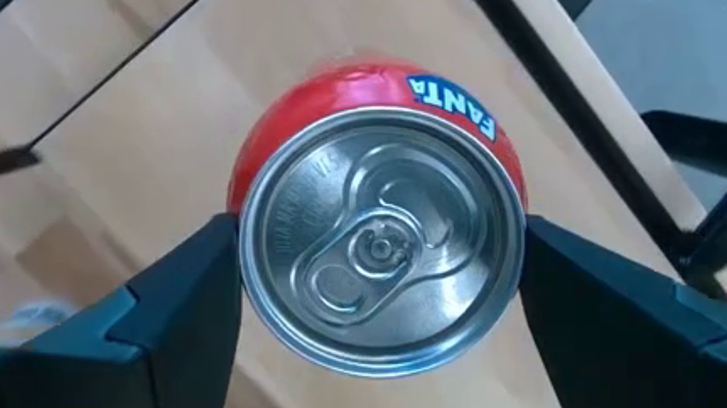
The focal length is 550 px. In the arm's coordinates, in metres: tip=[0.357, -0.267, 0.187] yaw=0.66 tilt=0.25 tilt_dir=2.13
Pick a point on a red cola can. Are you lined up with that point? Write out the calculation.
Red cola can: at (376, 184)
Where the gripper would land: (393, 237)
Offset right in the image ≈ -0.004 m
Offset up in the image ≈ 0.012 m
Image right, in the arm's axes = (cos(yaw), sin(yaw)) = (cos(0.66), sin(0.66)) = (0.790, 0.613)
Image up, in the arm's axes = (-sin(yaw), cos(yaw)) = (-0.613, 0.790)
Move = offset right × image right + offset up × image up = -0.004 × (0.790, 0.613) + 0.012 × (-0.613, 0.790) = (-0.011, 0.007) m
New position = tip + move = (0.357, -0.267) + (-0.011, 0.007) = (0.346, -0.260) m
Length of the move = √((-0.011)² + 0.007²) = 0.013 m
Lined up (within 0.02 m)? 0.013 < 0.02, so yes
